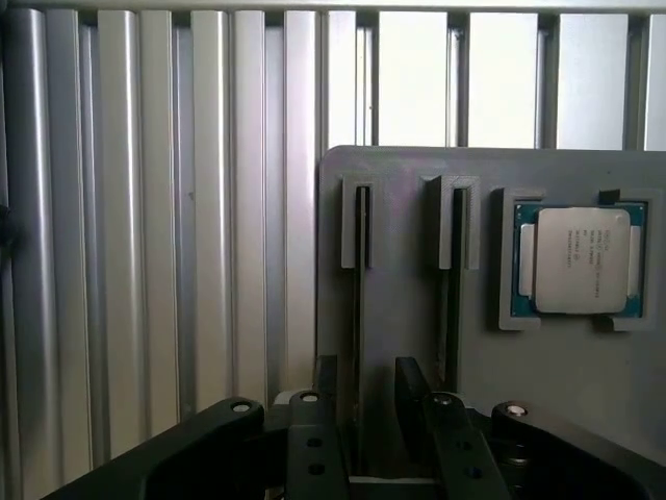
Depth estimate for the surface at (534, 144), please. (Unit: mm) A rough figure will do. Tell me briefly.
Roughly 182mm.

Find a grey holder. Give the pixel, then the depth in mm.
(415, 314), 177mm

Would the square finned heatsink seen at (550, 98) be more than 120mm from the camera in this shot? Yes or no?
This image doesn't seem to have a square finned heatsink in it.

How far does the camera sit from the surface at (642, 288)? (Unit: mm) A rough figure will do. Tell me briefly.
The surface at (642, 288) sits about 166mm away.

